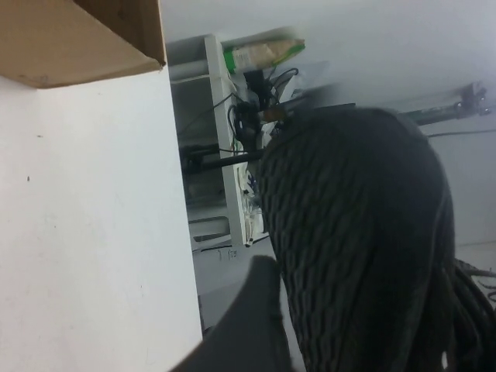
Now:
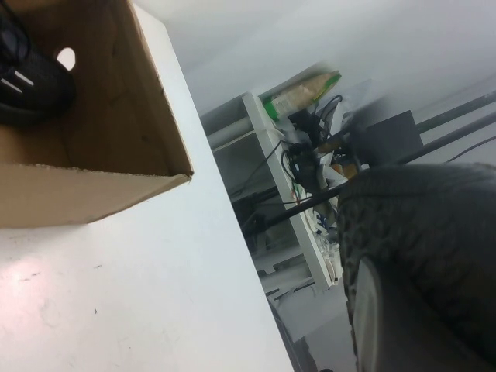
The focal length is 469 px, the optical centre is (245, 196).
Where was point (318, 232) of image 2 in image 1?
[246, 191]
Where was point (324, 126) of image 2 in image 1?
[274, 94]
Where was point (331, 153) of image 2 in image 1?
[273, 123]
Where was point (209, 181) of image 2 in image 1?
[161, 101]
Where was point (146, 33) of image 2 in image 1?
out of view
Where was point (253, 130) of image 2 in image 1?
[208, 75]
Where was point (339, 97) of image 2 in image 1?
[296, 70]
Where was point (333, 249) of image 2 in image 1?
[255, 211]
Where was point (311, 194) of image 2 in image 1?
[247, 153]
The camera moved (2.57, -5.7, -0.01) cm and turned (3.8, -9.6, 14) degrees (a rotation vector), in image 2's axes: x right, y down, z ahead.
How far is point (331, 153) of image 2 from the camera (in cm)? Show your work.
In image 1: (273, 123)
Lens distortion: small
With the camera's turn undone = (273, 123) rotated by (-3.8, 9.6, -14) degrees = (337, 139)
Shift in y = 139 - 153 = -14 px
Pixels from centre = 139 - 196 = -57 px
Depth = (focal length * move down - pixels from centre * move ahead) / shift = (469 * (-5.7) - (-57) * (-0.01)) / (-14) = (-2673.3 - 0.57) / (-14) = -2673.87 / (-14) = 191.0 cm
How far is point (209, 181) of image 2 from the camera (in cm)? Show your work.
In image 1: (161, 101)
Lens distortion: small
With the camera's turn undone = (161, 101) rotated by (-3.8, 9.6, -14) degrees = (224, 147)
Shift in y = 147 - 181 = -34 px
Pixels from centre = 147 - 196 = -49 px
Depth = (focal length * move down - pixels from centre * move ahead) / shift = (469 * (-5.7) - (-49) * (-0.01)) / (-34) = (-2673.3 - 0.49) / (-34) = -2673.79 / (-34) = 78.6 cm
